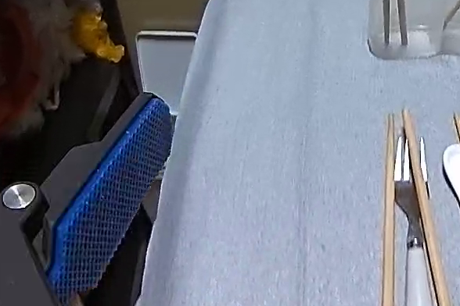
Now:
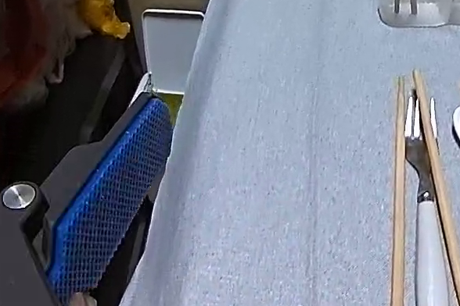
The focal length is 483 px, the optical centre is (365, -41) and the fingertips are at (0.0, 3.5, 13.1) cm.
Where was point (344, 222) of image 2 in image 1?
[334, 270]
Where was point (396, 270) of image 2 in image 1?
out of view
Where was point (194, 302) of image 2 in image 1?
out of view
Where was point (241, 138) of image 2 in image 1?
[230, 184]
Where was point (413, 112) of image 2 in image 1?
[402, 153]
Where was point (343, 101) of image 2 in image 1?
[332, 142]
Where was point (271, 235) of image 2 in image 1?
[261, 284]
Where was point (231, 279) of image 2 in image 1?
out of view
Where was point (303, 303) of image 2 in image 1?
out of view
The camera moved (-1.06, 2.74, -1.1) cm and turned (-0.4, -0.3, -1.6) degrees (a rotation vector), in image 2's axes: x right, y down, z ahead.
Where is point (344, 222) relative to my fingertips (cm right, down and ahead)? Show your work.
In image 1: (334, 270)
Lens distortion: too large to triangulate
Depth ≈ 26.1 cm
Right of the camera ≈ -1.3 cm
Down from the camera ≈ 15.9 cm
Offset = (right, down, depth) − fingertips = (-1.3, 15.9, 26.1) − (0.0, 3.5, 13.1) = (-1.3, 12.4, 13.0) cm
Would the fingertips close on that exact spot? no
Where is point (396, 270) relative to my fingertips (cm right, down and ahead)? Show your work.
In image 1: out of view, so can't triangulate
Depth ≈ 22.9 cm
Right of the camera ≈ 1.8 cm
Down from the camera ≈ 17.4 cm
Offset = (right, down, depth) − fingertips = (1.8, 17.4, 22.9) − (0.0, 3.5, 13.1) = (1.8, 13.9, 9.8) cm
Would the fingertips close on that exact spot? no
